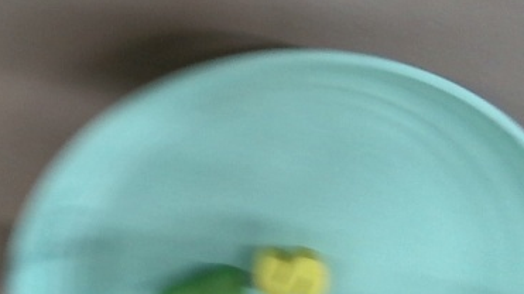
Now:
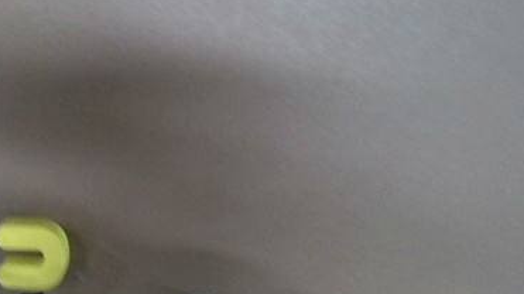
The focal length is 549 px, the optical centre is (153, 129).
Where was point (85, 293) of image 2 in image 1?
out of view
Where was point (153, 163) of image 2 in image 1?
out of view
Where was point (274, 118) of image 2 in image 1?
out of view
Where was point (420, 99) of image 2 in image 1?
out of view
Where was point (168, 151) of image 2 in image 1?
out of view
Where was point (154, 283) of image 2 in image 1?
out of view
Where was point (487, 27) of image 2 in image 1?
out of view
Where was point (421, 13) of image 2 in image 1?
out of view
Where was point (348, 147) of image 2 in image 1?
out of view
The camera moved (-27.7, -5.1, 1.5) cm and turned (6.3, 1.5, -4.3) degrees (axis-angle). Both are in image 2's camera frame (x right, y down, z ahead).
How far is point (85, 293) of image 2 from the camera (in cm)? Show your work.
In image 1: out of view, so can't triangulate
Depth ~ 19.8 cm
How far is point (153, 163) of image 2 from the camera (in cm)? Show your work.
In image 1: out of view, so can't triangulate
Depth ~ 18.7 cm
